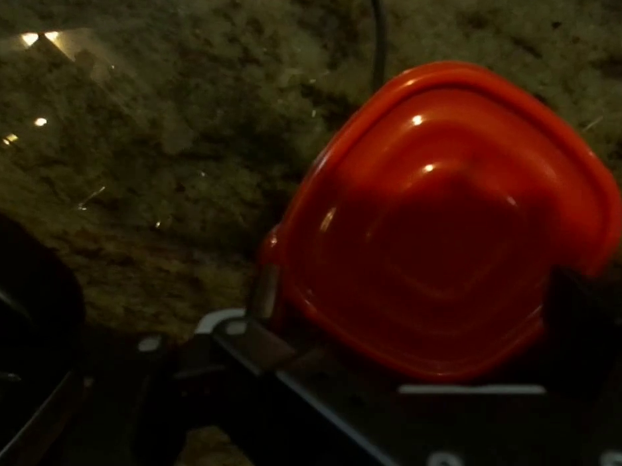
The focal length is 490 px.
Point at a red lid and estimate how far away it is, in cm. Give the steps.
Pixel: (459, 194)
Endpoints: (355, 349), (543, 105)
Apparent size = sqrt((543 - 355)**2 + (349 - 105)**2) = 308 px
True size ~ 15.5 cm
Distance = focal length * true size / apparent size = 490 * 15.5 / 308 = 24.7 cm
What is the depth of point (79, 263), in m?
0.277
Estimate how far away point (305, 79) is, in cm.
23.0
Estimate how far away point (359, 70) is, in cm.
22.8
